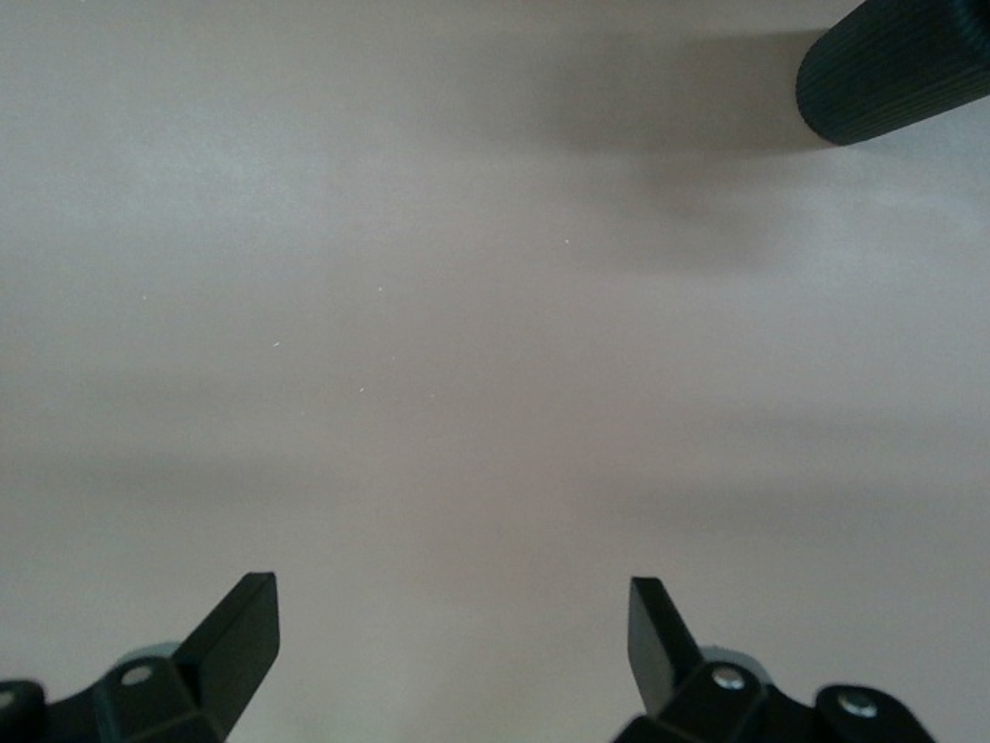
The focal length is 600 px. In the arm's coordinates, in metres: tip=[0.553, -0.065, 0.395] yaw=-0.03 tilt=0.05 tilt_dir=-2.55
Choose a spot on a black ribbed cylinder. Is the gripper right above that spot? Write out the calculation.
Black ribbed cylinder: pixel (899, 62)
Where the gripper would land: (500, 376)
Error right in the image ≈ 0.249 m
Error up in the image ≈ 0.214 m
Image right, in the arm's axes = (cos(yaw), sin(yaw)) = (cos(-0.03), sin(-0.03)) = (1.000, -0.030)
Image up, in the arm's axes = (-sin(yaw), cos(yaw)) = (0.030, 1.000)
Move = error right * image right + error up * image up = 0.249 * (1.000, -0.030) + 0.214 * (0.030, 1.000) = (0.255, 0.207) m
Target = tip + move = (0.553, -0.065) + (0.255, 0.207) = (0.808, 0.142) m
Distance to move = sqrt(0.255^2 + 0.207^2) = 0.328 m
Lined up (within 0.02 m)? 0.328 >= 0.02, so no
